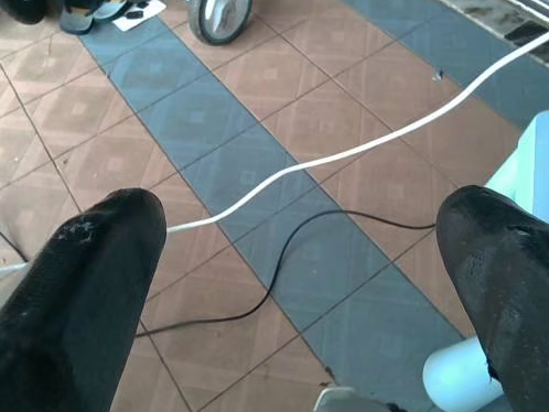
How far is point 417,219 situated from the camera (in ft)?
2.672

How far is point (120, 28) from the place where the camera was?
112.4 centimetres

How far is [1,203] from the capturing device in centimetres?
89.9

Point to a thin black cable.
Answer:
(281,256)

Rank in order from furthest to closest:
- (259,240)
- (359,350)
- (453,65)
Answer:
(453,65)
(259,240)
(359,350)

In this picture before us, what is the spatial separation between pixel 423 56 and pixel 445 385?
0.706 m

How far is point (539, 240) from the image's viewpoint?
0.068 metres

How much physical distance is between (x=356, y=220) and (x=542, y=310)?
767 millimetres

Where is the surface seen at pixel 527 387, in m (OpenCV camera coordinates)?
(0.039, 0.028, 0.069)

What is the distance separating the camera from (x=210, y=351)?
0.733 m

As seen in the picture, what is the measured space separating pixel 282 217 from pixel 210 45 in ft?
1.648

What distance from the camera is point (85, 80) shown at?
3.433 feet

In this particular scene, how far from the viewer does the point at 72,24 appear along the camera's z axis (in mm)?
1105

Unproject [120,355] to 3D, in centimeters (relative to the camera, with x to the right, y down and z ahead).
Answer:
(-2.7, 2.6, 7.8)

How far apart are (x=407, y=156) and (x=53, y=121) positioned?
2.541ft

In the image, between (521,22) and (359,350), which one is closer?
(359,350)

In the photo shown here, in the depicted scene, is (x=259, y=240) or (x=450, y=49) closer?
(x=259, y=240)

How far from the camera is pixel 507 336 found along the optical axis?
0.073m
